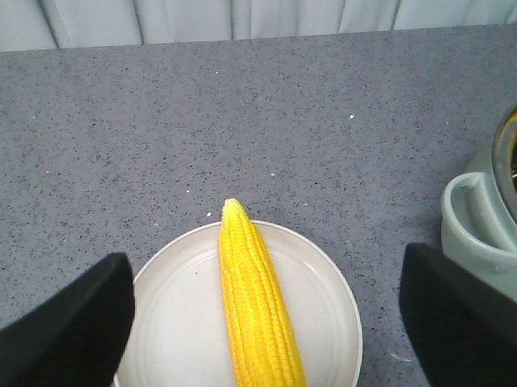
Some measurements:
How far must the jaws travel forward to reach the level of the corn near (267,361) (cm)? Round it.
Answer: About 14 centimeters.
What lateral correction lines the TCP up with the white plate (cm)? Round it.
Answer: Around 7 centimeters left.
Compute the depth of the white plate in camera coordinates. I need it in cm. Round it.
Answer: 35 centimeters, roughly.
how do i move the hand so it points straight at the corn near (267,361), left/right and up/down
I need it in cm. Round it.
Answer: Jog 0 centimeters right and 17 centimeters down.
